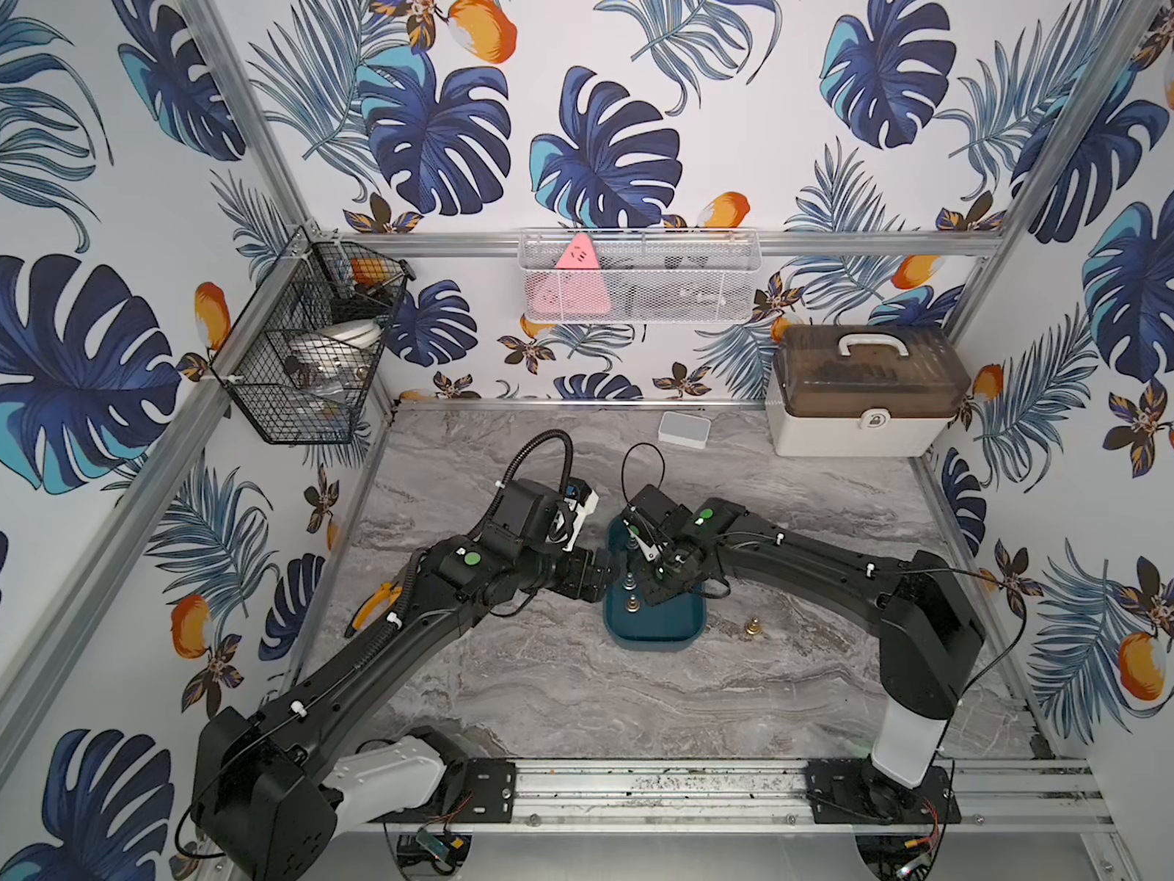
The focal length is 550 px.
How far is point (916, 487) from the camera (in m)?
1.102
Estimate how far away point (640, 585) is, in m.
0.765
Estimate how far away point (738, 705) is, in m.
0.839
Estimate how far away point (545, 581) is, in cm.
66.1
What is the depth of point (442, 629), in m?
0.505
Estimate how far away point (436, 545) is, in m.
0.572
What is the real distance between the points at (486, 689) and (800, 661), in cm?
50.1
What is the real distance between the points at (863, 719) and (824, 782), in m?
0.119
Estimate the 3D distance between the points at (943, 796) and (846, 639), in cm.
23.8
